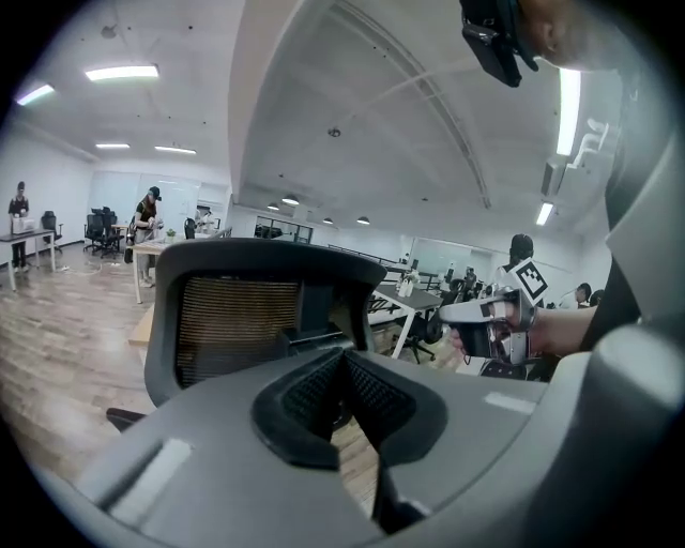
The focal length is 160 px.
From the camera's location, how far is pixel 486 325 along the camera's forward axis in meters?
0.211

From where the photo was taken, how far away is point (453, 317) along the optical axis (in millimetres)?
245
